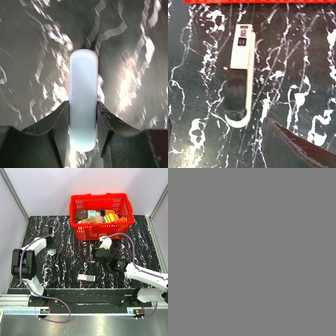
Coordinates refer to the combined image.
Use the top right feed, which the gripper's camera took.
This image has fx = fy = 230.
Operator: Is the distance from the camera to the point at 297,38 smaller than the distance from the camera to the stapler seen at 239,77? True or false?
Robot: False.
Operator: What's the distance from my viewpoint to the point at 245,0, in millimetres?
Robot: 378 mm.
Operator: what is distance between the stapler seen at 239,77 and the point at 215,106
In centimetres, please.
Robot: 7.5 cm.
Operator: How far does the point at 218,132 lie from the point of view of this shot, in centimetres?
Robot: 33.3 cm.
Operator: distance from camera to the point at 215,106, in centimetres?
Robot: 34.5 cm.
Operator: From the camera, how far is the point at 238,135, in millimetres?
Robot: 330 mm.
